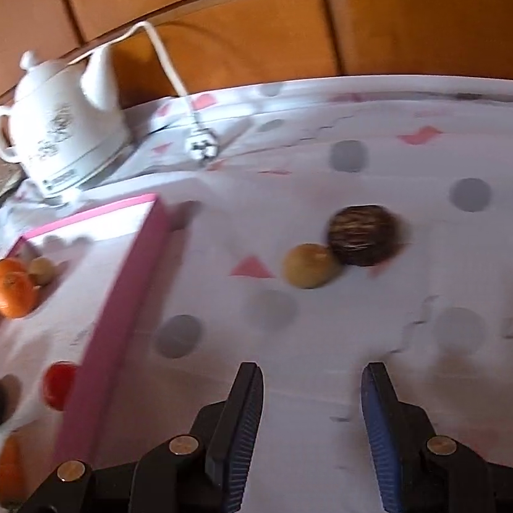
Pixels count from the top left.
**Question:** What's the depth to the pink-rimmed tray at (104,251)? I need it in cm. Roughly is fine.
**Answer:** It's roughly 28 cm from the lens.

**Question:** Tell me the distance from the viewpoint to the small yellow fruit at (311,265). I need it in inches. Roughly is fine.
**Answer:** That's 8 in.

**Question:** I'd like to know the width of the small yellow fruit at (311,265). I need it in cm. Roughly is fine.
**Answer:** Somewhere near 3 cm.

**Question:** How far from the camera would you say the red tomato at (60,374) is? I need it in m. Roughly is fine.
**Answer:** It's about 0.17 m away.

